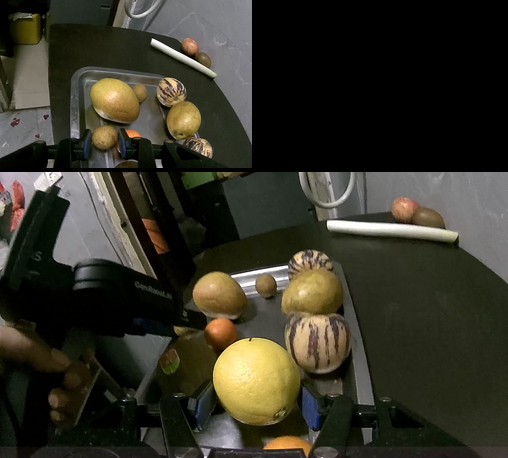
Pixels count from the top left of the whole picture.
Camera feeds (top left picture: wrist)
Q: What's the grasp width for the big brown oval fruit at (114, 100), in inches?
A: Best guess: 3 inches.
Q: Depth of the dark green fruit at (203, 59) from the viewer, in inches?
A: The depth is 15 inches.
Q: What's farther from the viewpoint: the reddish fruit at (189, 46) or the small brown round fruit at (104, 140)?
A: The reddish fruit is deeper.
Q: How far back from the lens is the white tube at (182, 57), in inches?
A: 15 inches from the camera.
